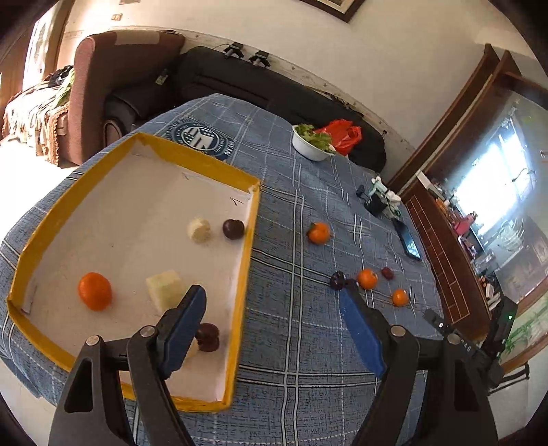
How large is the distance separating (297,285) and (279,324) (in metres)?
0.068

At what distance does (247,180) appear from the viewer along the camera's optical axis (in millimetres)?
332

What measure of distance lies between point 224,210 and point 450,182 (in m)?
1.776

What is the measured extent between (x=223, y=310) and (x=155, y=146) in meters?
0.272

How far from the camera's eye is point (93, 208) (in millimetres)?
192

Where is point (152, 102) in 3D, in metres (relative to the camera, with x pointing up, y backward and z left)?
(0.810, -0.983, 0.757)

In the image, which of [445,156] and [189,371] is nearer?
[189,371]

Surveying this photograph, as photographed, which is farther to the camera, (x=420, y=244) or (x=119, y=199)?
(x=420, y=244)

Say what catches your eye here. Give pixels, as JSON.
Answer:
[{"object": "yellow tray", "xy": [247, 237]}]

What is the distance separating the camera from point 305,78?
136.5 centimetres

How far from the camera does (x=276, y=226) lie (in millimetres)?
345

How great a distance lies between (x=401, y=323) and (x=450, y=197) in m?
1.309

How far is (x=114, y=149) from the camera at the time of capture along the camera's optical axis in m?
0.220

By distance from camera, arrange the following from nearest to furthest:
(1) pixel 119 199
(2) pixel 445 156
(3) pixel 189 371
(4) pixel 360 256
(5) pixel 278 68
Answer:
(3) pixel 189 371, (1) pixel 119 199, (4) pixel 360 256, (2) pixel 445 156, (5) pixel 278 68

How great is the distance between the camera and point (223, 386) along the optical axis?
154mm

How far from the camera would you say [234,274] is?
0.246m

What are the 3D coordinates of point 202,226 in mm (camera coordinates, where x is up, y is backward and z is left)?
(5, -240, 83)

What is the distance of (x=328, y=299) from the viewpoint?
0.297 meters
